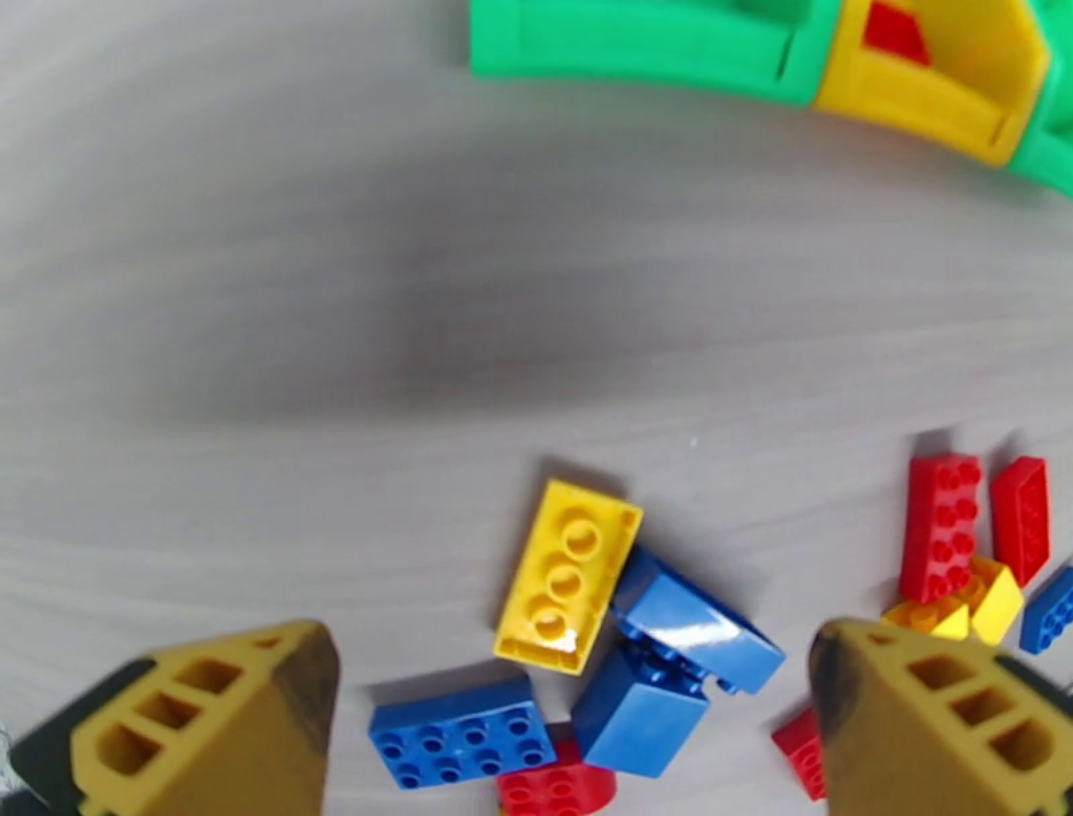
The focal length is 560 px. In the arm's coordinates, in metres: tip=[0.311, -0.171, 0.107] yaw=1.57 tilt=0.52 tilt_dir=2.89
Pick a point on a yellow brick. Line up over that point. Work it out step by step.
Yellow brick: at (568, 576)
Where the gripper would land: (527, 542)
Gap right in the image: about 0.013 m
Gap up in the image: about -0.012 m
Image right, in the arm's axes = (cos(yaw), sin(yaw)) = (cos(1.57), sin(1.57)) = (0.001, 1.000)
Image up, in the arm's axes = (-sin(yaw), cos(yaw)) = (-1.000, 0.001)
Move = gap right * image right + gap up * image up = 0.013 * (0.001, 1.000) + (-0.012) * (-1.000, 0.001) = (0.012, 0.013) m
New position = tip + move = (0.311, -0.171) + (0.012, 0.013) = (0.323, -0.158) m
Distance to move = sqrt(0.012^2 + 0.013^2) = 0.018 m
Lined up before the move (within 0.02 m)? 0.018 < 0.02, so yes
